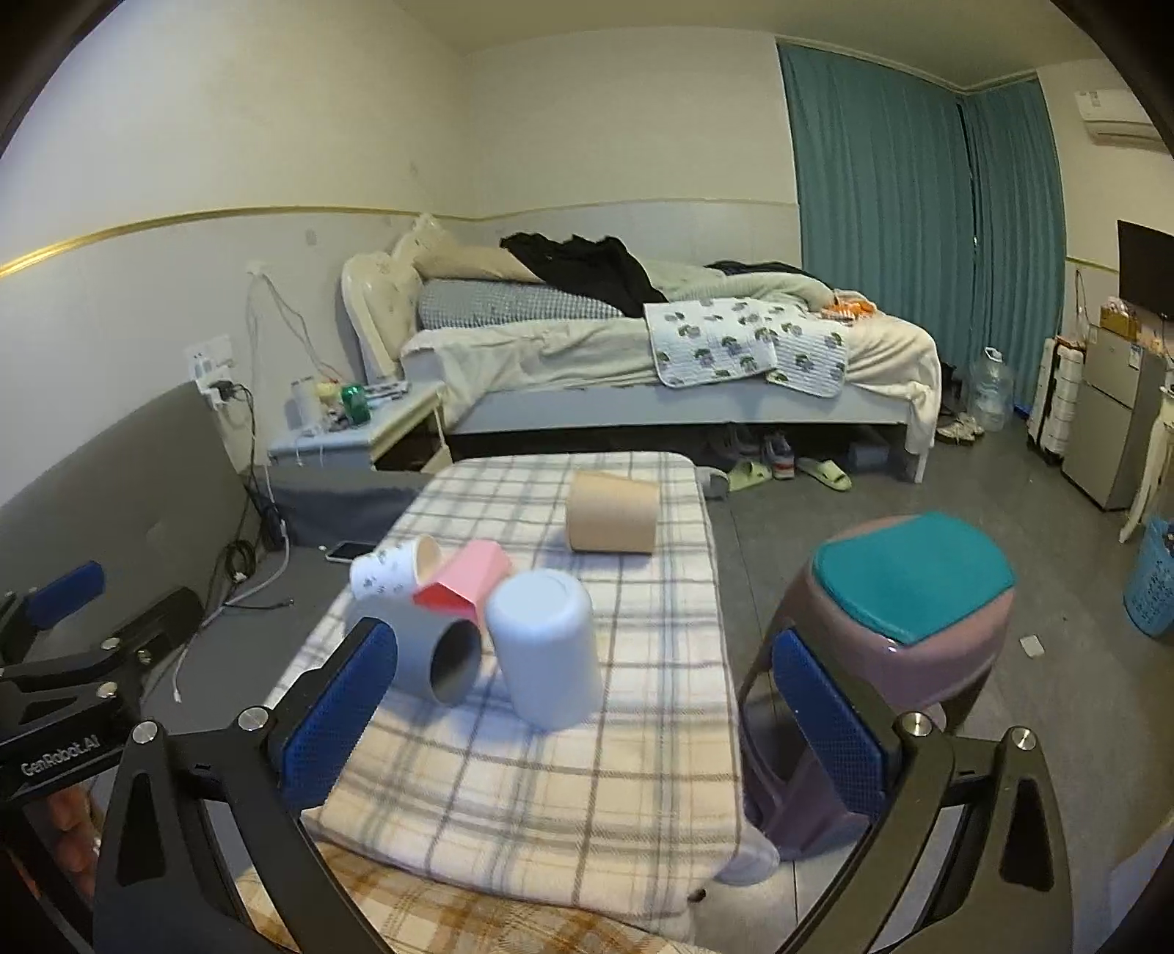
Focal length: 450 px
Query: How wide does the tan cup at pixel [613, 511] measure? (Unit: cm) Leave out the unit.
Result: 8.8
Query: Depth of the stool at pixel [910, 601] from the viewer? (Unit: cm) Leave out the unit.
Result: 40.0
